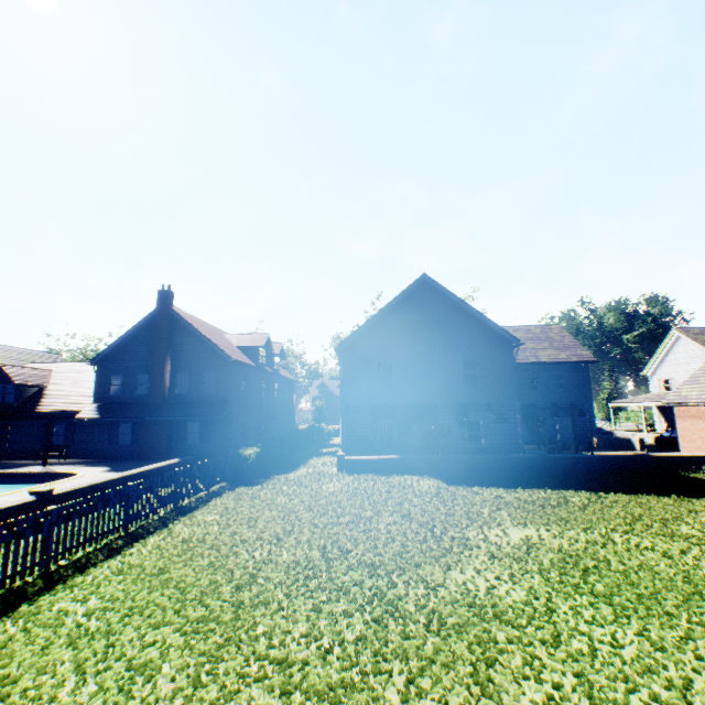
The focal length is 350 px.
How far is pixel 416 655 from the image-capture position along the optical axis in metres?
4.73

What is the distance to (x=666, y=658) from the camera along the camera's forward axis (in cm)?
466

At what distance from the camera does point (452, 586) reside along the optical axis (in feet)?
21.7

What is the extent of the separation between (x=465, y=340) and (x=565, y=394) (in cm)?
1492

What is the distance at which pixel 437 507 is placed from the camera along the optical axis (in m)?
11.6

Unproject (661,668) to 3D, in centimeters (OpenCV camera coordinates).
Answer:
(395, 403, 450)

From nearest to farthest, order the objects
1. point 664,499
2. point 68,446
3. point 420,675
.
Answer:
1. point 420,675
2. point 664,499
3. point 68,446

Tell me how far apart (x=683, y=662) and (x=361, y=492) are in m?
10.2

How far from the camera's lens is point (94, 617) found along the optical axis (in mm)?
5848

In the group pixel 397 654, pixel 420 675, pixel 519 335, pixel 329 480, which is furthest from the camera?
pixel 519 335

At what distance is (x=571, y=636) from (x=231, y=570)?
606 centimetres

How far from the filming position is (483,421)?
803 inches

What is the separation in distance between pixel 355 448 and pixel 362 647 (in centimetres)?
1578

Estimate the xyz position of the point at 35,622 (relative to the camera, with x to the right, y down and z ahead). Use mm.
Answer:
(-5054, 4315, 5625)

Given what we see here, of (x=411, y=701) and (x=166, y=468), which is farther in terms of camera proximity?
(x=166, y=468)

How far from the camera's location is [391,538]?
352 inches

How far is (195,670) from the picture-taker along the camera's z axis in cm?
459

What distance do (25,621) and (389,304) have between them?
18788 mm

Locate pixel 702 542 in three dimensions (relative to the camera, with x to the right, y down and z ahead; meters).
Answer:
(8.39, 4.56, 8.45)

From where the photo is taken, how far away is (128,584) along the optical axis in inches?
268

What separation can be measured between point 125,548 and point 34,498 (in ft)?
14.4

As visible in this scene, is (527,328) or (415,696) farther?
(527,328)

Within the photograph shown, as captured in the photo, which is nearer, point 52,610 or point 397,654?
point 397,654
